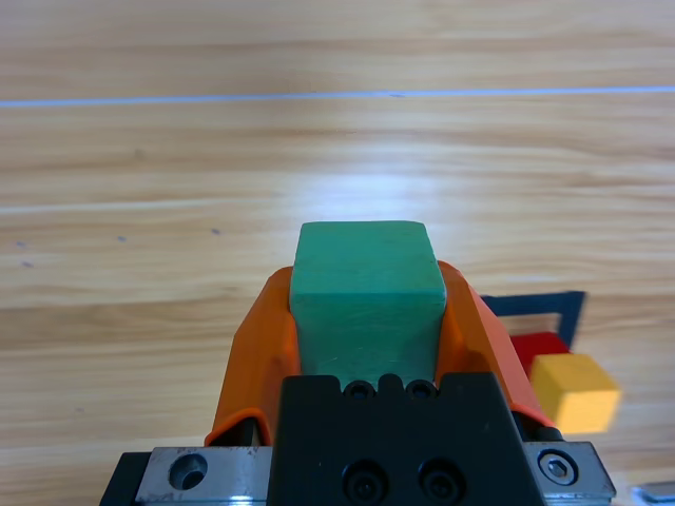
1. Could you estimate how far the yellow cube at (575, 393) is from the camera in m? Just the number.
0.28
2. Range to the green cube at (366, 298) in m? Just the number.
0.10
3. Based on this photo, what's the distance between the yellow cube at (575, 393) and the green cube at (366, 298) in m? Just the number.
0.24
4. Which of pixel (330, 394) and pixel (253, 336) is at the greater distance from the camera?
pixel (253, 336)
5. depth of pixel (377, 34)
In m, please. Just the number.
0.25
